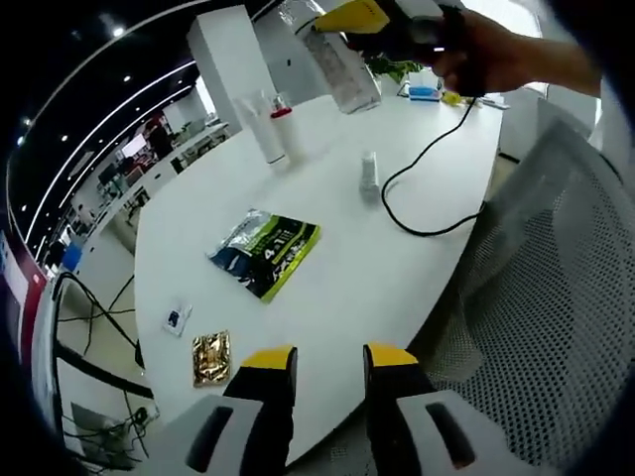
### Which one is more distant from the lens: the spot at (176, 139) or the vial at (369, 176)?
It's the spot at (176, 139).

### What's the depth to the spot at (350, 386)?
Its depth is about 14.7 centimeters.

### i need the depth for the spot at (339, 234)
It's 26.1 centimeters away.

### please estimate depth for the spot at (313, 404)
Close to 14.3 centimeters.

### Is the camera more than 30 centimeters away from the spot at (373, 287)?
No.

